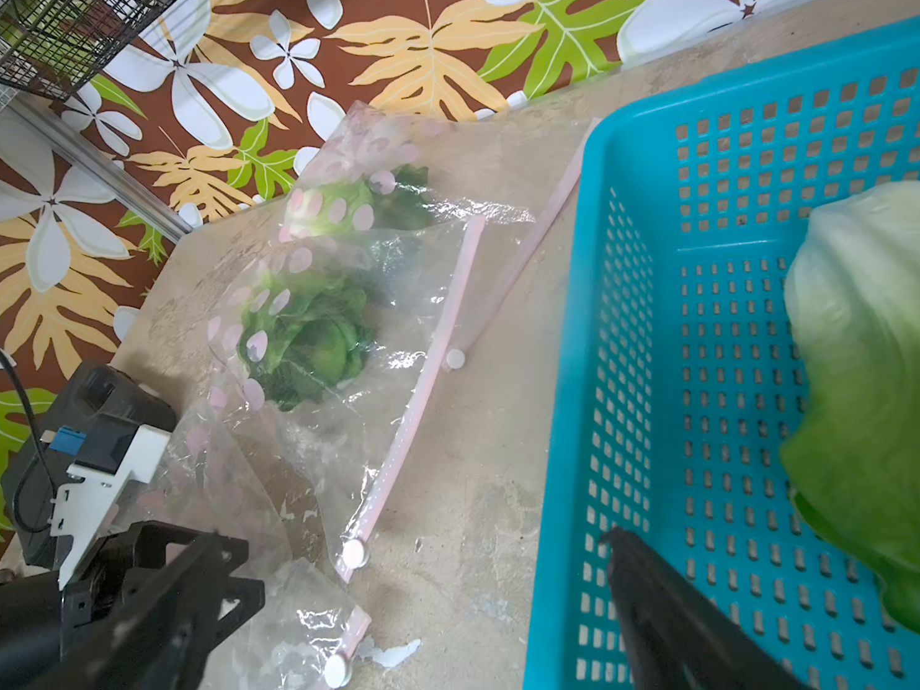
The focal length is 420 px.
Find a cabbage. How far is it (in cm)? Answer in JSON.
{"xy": [896, 455], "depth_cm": 15.5}
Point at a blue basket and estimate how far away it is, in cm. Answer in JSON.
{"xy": [714, 162], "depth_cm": 26.4}
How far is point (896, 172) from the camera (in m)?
0.233
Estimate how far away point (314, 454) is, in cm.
39.8
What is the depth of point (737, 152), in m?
0.255
